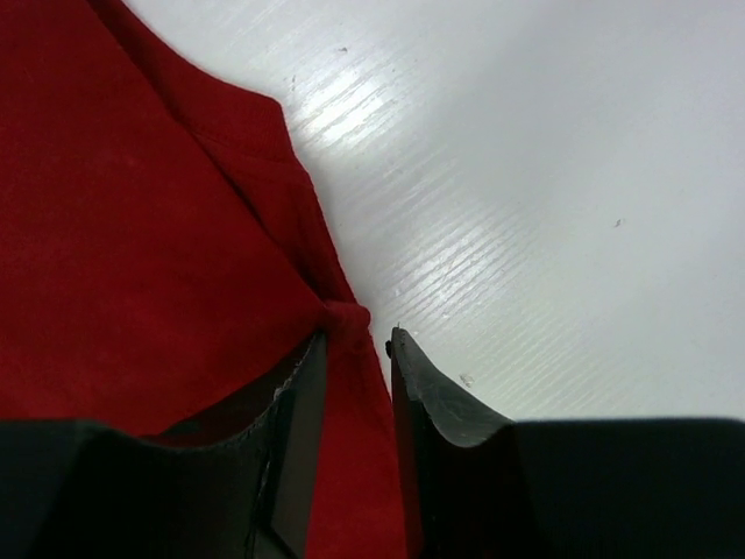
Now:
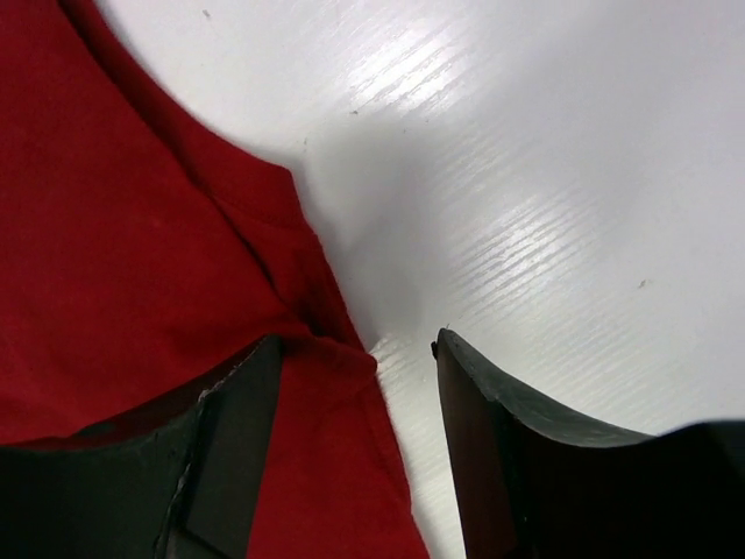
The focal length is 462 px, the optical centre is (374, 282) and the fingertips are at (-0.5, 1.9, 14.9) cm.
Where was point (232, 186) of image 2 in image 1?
[217, 122]
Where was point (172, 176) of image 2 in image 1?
[151, 108]
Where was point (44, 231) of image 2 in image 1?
out of view
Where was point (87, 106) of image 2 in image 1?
[52, 26]
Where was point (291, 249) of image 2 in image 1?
[285, 185]
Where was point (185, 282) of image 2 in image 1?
[163, 229]
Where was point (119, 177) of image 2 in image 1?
[88, 108]
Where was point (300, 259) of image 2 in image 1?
[295, 195]
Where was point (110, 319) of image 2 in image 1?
[72, 276]
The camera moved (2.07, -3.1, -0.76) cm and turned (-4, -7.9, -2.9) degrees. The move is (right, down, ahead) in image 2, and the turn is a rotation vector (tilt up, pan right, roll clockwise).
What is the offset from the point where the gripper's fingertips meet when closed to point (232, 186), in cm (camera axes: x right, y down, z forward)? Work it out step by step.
Same point in image 1: (217, 122)
Lens distortion: small
Corrected for the turn = (217, 122) rotated by (4, 7.9, 2.9) degrees = (291, 85)
Shift in y = 85 − 186 = -101 px
Pixels from centre = 85 − 282 = -197 px
Depth = (focal length × move down − pixels from centre × move ahead) / shift = (462 × (-3.1) − (-197) × (-0.76)) / (-101) = (-1432.2 − 149.72) / (-101) = -1581.92 / (-101) = 15.7 cm
Right of the camera = (x − centre x) × depth / focal length = (232 − 374) × 15.7 / 462 = -4.8 cm
Down from the camera = (y − centre y) × depth / focal length = (186 − 282) × 15.7 / 462 = -3.3 cm
Offset = (right, down, depth) − fingertips = (-4.8, -3.3, 15.7) − (-0.5, 1.9, 14.9) = (-4.3, -5.2, 0.8) cm
Is that point where the fingertips would close? no
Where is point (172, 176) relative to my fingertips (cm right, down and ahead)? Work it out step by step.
Same point in image 1: (151, 108)
Lens distortion: small
Corrected for the turn = (151, 108) rotated by (4, 7.9, 2.9) degrees = (229, 71)
Shift in y = 71 − 176 = -105 px
Pixels from centre = 71 − 282 = -211 px
Depth = (focal length × move down − pixels from centre × move ahead) / shift = (462 × (-3.1) − (-211) × (-0.76)) / (-105) = (-1432.2 − 160.36) / (-105) = -1592.56 / (-105) = 15.2 cm
Right of the camera = (x − centre x) × depth / focal length = (172 − 374) × 15.2 / 462 = -6.6 cm
Down from the camera = (y − centre y) × depth / focal length = (176 − 282) × 15.2 / 462 = -3.5 cm
Offset = (right, down, depth) − fingertips = (-6.6, -3.5, 15.2) − (-0.5, 1.9, 14.9) = (-6.1, -5.4, 0.3) cm
Is that point where the fingertips would close? no
